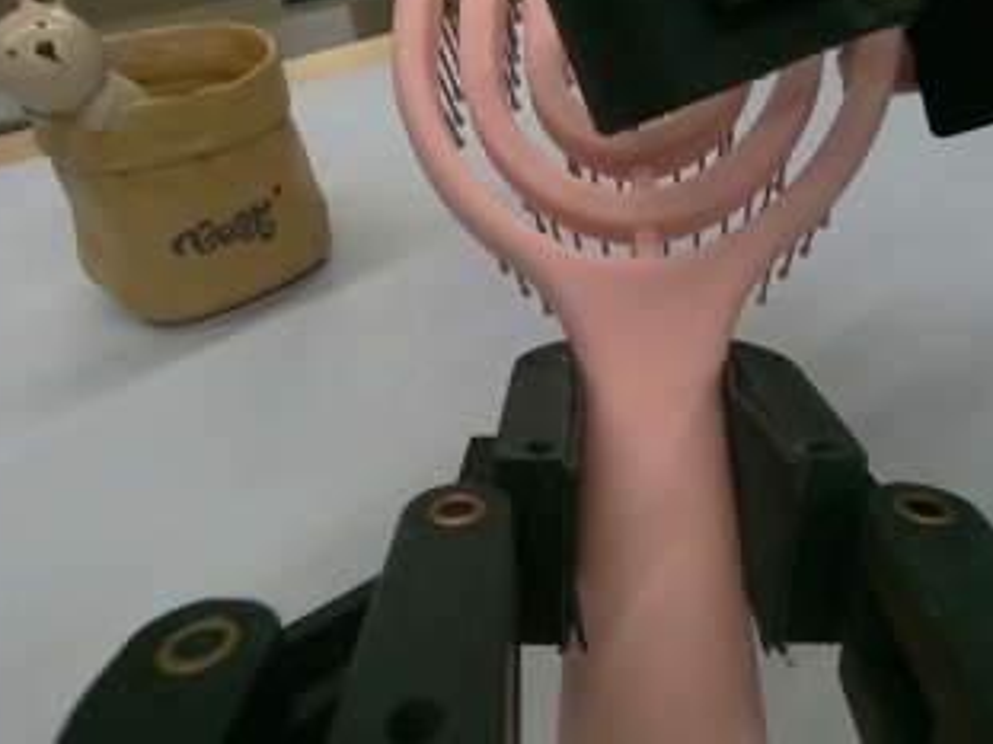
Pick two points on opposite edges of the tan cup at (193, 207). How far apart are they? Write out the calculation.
Actual size ~ 10.1 cm
Edge pixels: (135, 33), (227, 309)
Apparent size = sqrt((227 - 135)**2 + (309 - 33)**2) = 291 px
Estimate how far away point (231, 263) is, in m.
0.235
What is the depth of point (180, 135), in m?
0.206
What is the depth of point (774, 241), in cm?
8.6
